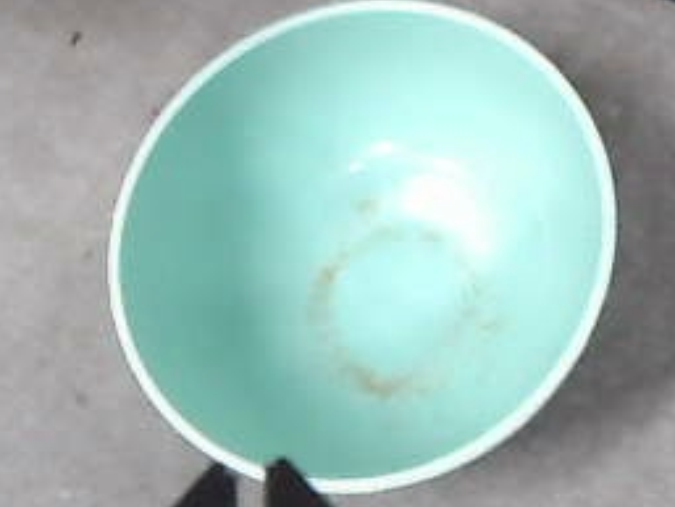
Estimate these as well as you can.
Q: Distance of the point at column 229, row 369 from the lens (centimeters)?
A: 30.2
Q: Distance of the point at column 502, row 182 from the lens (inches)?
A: 12.4
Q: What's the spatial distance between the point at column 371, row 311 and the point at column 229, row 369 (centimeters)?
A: 4.5
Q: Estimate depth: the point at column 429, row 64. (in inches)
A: 11.9
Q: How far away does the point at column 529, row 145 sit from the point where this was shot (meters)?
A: 0.301
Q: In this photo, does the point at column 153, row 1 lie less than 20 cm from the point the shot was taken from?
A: no
